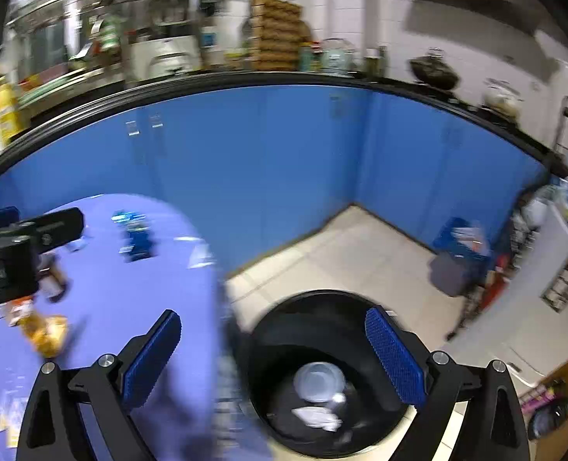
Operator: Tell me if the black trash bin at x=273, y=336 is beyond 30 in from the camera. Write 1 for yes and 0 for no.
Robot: 0
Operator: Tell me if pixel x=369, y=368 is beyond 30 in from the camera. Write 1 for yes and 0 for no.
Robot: 0
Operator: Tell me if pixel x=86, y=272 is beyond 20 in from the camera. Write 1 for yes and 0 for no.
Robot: 0
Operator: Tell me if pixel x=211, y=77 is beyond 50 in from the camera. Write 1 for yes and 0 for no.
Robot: 0
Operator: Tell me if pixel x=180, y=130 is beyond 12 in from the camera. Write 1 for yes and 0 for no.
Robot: 1
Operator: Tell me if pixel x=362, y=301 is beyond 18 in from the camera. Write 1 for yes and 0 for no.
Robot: 0
